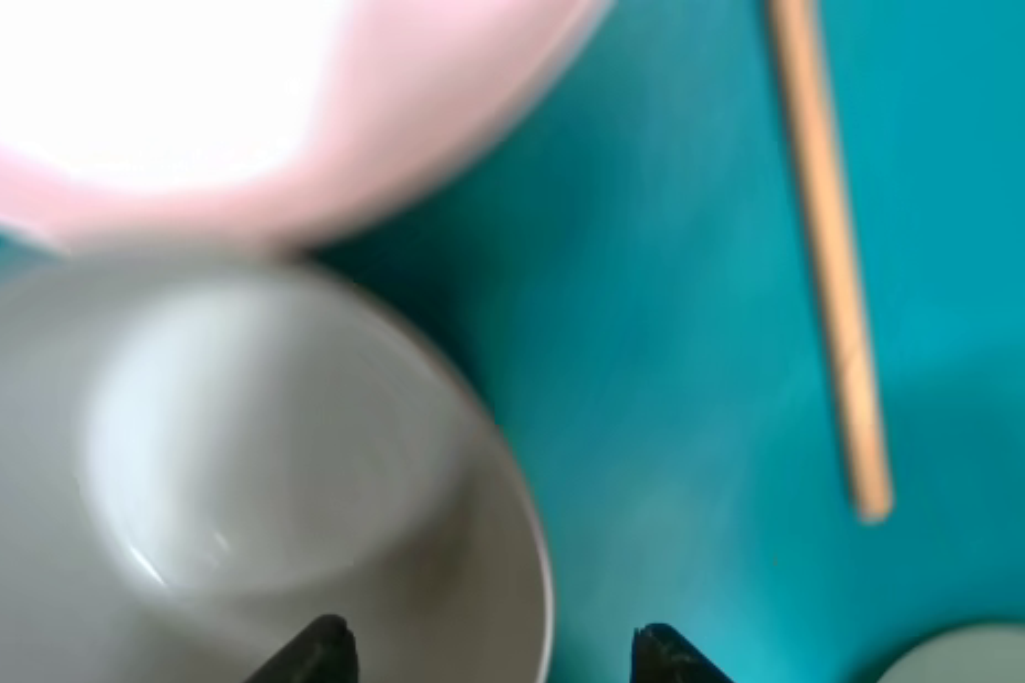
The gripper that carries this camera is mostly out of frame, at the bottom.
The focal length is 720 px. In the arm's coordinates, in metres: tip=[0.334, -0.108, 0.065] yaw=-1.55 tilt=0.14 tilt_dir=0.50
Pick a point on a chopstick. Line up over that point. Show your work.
Chopstick: pixel (807, 89)
Where the gripper would land: (510, 477)
Gap right in the image: about 0.053 m
Gap up in the image: about 0.075 m
Image right, in the arm's axes = (cos(yaw), sin(yaw)) = (cos(-1.55), sin(-1.55)) = (0.021, -1.000)
Image up, in the arm's axes = (-sin(yaw), cos(yaw)) = (1.000, 0.021)
Move = gap right * image right + gap up * image up = 0.053 * (0.021, -1.000) + 0.075 * (1.000, 0.021) = (0.076, -0.051) m
New position = tip + move = (0.334, -0.108) + (0.076, -0.051) = (0.410, -0.159) m
Distance to move = sqrt(0.076^2 + (-0.051)^2) = 0.092 m
Lined up before moving (within 0.02 m)? 0.092 >= 0.02, so no
